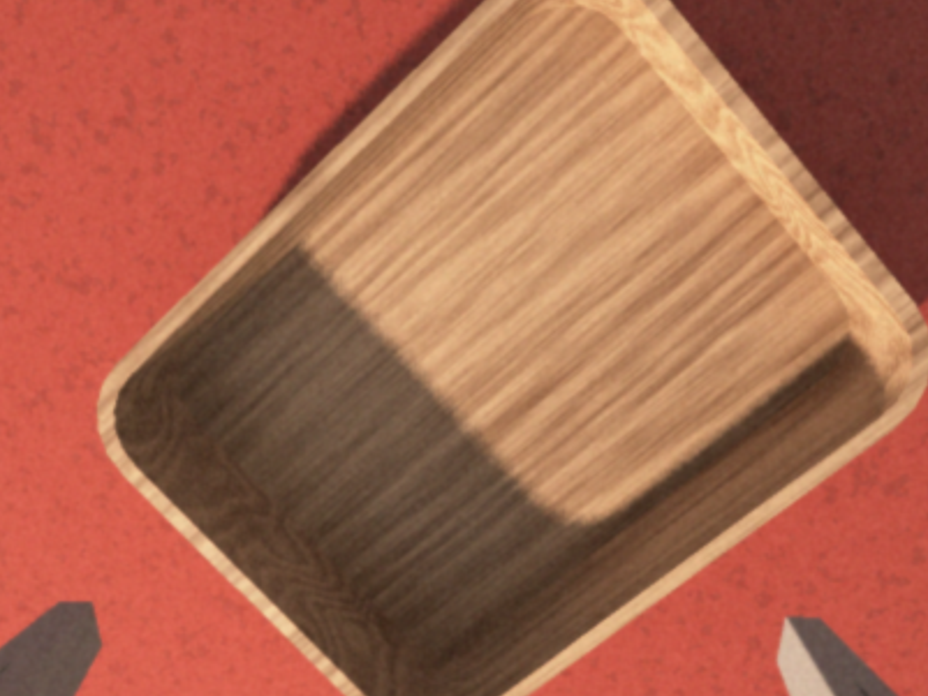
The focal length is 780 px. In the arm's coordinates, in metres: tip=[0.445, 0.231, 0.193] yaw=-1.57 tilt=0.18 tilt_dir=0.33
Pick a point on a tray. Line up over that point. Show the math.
Tray: pixel (517, 357)
Spot straight below the gripper: (494, 375)
Gap right in the picture ≈ 0.006 m
Gap up in the picture ≈ 0.005 m
Picture right, in the arm's axes = (cos(yaw), sin(yaw)) = (cos(-1.57), sin(-1.57)) = (0.001, -1.000)
Picture up, in the arm's axes = (-sin(yaw), cos(yaw)) = (1.000, 0.001)
Move = gap right × picture right + gap up × picture up = 0.006 × (0.001, -1.000) + 0.005 × (1.000, 0.001) = (0.005, -0.006) m
Goal = tip + move = (0.445, 0.231) + (0.005, -0.006) = (0.450, 0.225) m
Length of the move = √(0.005² + (-0.006)²) = 0.008 m
Lined up to begin with (within 0.02 m)? 0.008 < 0.02, so yes
